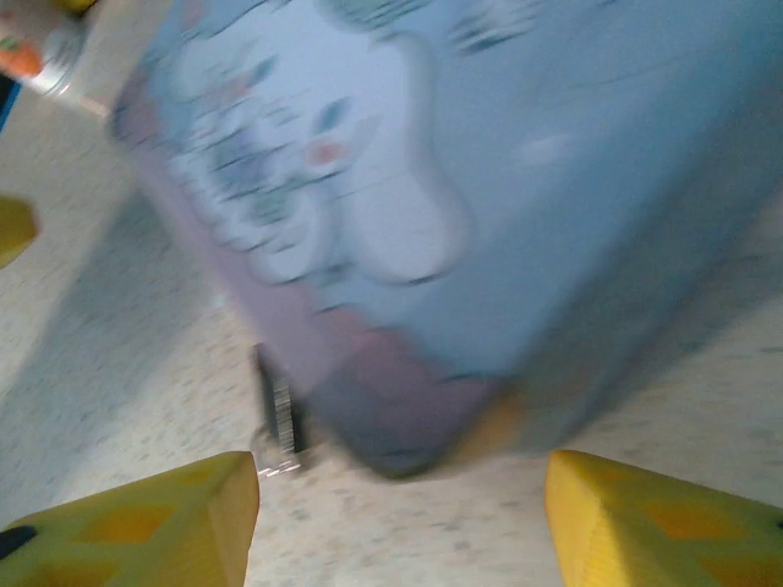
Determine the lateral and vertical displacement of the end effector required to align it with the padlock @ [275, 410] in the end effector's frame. Left 4.8 centimeters; down 5.1 centimeters
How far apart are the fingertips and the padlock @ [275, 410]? About 10.7 centimeters
